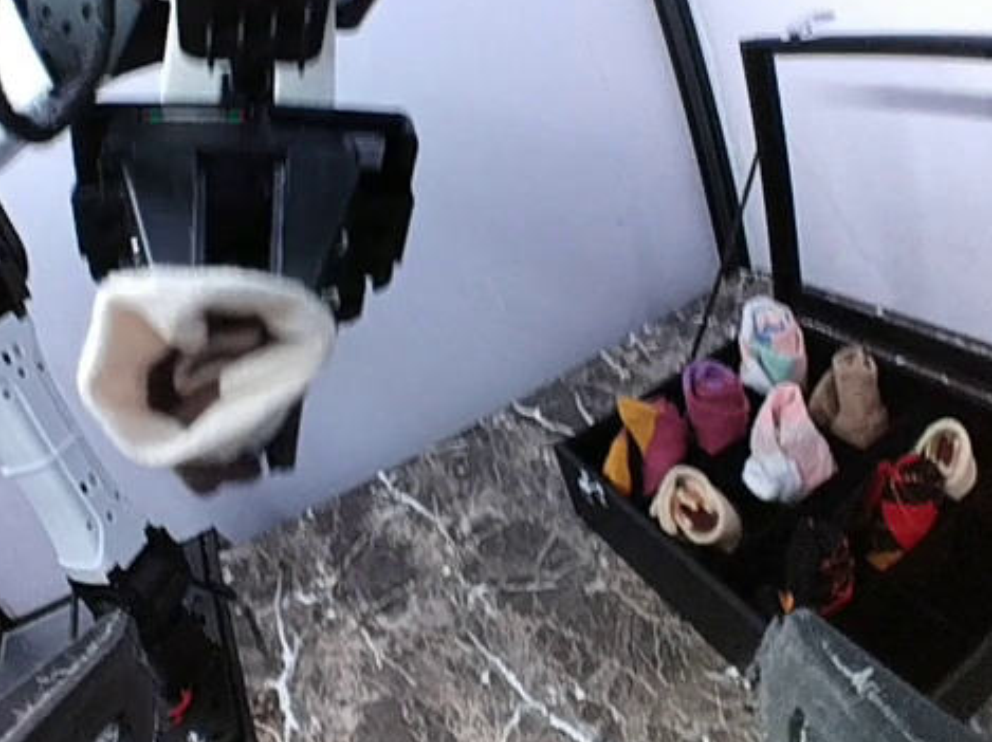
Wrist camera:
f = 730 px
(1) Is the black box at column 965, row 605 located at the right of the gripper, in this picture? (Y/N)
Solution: Y.
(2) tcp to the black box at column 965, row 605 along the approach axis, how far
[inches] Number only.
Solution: 6.1
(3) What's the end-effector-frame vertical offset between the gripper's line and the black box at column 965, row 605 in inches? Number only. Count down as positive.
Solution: 8.6
